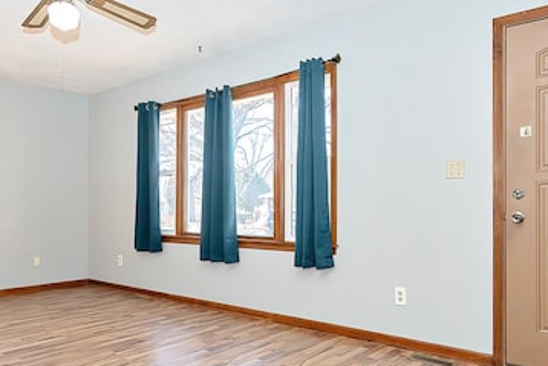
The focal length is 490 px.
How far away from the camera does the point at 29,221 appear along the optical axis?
5685 millimetres

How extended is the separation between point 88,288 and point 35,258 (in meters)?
0.74

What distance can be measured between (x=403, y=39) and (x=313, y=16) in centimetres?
74

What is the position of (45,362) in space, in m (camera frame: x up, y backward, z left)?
(-1.19, -3.10, 1.52)

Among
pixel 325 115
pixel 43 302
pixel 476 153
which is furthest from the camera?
pixel 43 302

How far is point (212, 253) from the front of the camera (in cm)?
463

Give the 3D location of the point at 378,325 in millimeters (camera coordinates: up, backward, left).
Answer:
(-1071, -3734, -775)

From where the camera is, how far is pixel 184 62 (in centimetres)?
505

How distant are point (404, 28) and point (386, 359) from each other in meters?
2.34

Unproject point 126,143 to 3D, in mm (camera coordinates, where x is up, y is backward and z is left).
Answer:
(485, -5838, 1811)

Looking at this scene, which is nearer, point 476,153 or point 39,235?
point 476,153

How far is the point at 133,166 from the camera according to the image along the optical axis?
5.74 metres

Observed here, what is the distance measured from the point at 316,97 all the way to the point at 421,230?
1.32 m

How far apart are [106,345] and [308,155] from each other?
214 cm

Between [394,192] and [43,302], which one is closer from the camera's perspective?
[394,192]

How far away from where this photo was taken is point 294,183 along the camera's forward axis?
4.31m

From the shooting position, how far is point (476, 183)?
334 centimetres

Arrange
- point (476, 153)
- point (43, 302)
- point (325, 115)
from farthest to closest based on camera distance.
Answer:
point (43, 302), point (325, 115), point (476, 153)

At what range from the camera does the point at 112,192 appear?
5.99 m

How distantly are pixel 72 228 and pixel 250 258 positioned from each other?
285 centimetres

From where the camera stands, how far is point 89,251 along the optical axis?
247 inches

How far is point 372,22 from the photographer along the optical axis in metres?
3.84
